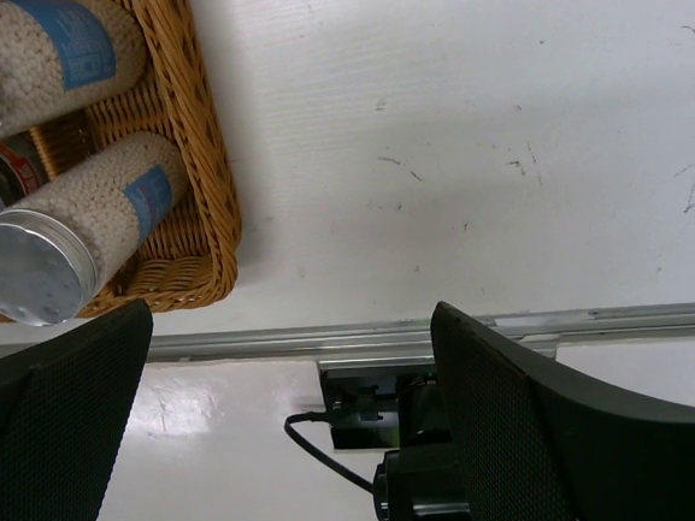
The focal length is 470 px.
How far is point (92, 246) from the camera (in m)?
0.227
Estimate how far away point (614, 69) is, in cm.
28.5
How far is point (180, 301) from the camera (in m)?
0.339
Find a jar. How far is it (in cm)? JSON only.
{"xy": [46, 255], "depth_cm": 20.9}
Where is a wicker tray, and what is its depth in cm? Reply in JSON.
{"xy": [184, 267], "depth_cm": 36.6}
